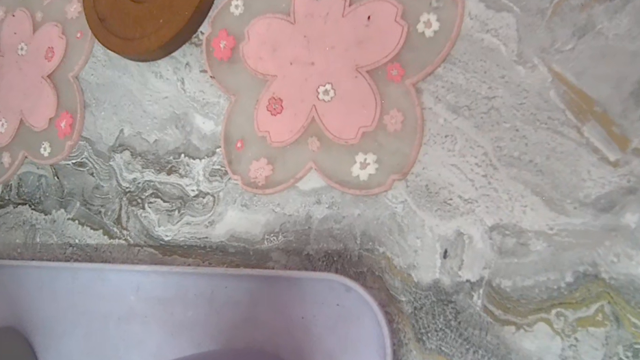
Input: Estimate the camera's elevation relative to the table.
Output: 0.230 m
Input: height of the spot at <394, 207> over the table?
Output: 0.000 m
